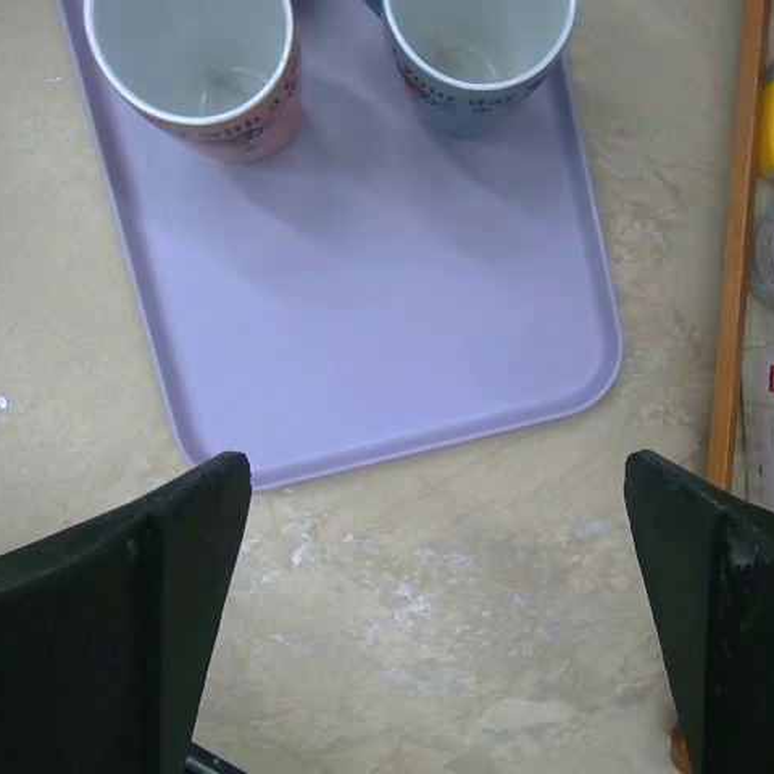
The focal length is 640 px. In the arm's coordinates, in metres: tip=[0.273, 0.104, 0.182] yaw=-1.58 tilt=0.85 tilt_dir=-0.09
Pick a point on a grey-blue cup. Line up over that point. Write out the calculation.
Grey-blue cup: pixel (471, 57)
Spot straight below the gripper: (407, 411)
Gap right in the picture ≈ 0.031 m
Gap up in the picture ≈ 0.172 m
Picture right, in the arm's axes = (cos(yaw), sin(yaw)) = (cos(-1.58), sin(-1.58)) = (-0.009, -1.000)
Picture up, in the arm's axes = (-sin(yaw), cos(yaw)) = (1.000, -0.009)
Move = gap right * picture right + gap up * picture up = 0.031 * (-0.009, -1.000) + 0.172 * (1.000, -0.009) = (0.172, -0.033) m
New position = tip + move = (0.273, 0.104) + (0.172, -0.033) = (0.445, 0.071) m
Length of the move = sqrt(0.172^2 + (-0.033)^2) = 0.175 m
Lined up to begin with (within 0.02 m)? 0.175 >= 0.02, so no
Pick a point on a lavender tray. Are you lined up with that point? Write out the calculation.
Lavender tray: pixel (386, 291)
Spot straight below the gripper: (407, 411)
Gap right in the picture ≈ -0.011 m
Gap up in the picture ≈ 0.059 m
Picture right, in the arm's axes = (cos(yaw), sin(yaw)) = (cos(-1.58), sin(-1.58)) = (-0.009, -1.000)
Picture up, in the arm's axes = (-sin(yaw), cos(yaw)) = (1.000, -0.009)
Move = gap right * picture right + gap up * picture up = -0.011 * (-0.009, -1.000) + 0.059 * (1.000, -0.009) = (0.059, 0.010) m
New position = tip + move = (0.273, 0.104) + (0.059, 0.010) = (0.332, 0.114) m
Length of the move = sqrt(0.059^2 + 0.010^2) = 0.060 m
Lined up (within 0.02 m)? 0.060 >= 0.02, so no
